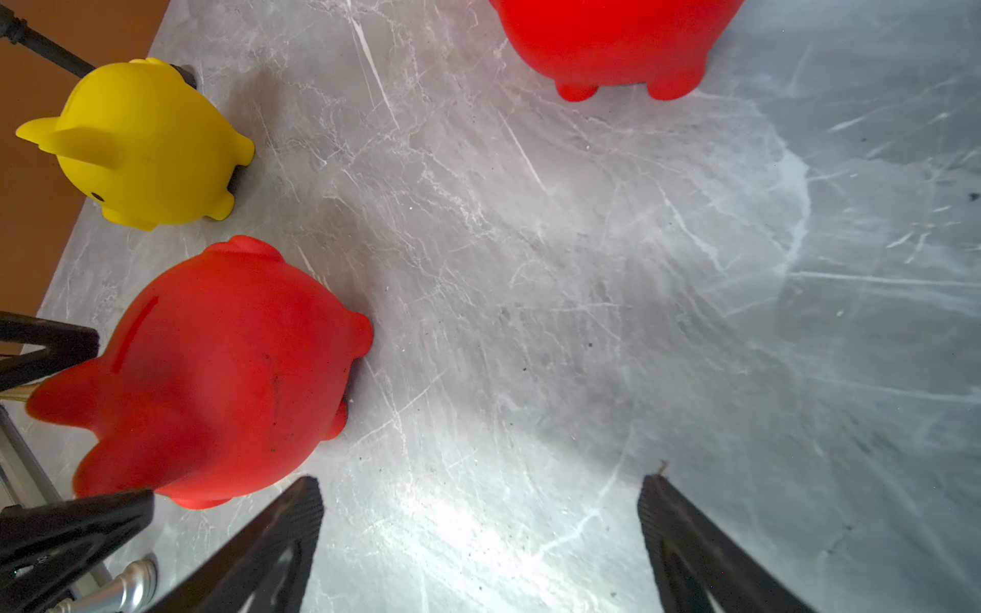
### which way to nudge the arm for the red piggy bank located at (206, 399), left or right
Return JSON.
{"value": "left"}

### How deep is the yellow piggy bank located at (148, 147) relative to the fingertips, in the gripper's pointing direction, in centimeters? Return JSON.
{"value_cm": 20.3}

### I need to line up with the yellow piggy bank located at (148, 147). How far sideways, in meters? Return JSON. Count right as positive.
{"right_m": -0.242}

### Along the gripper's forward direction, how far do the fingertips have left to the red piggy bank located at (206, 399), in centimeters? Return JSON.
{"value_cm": 4.7}

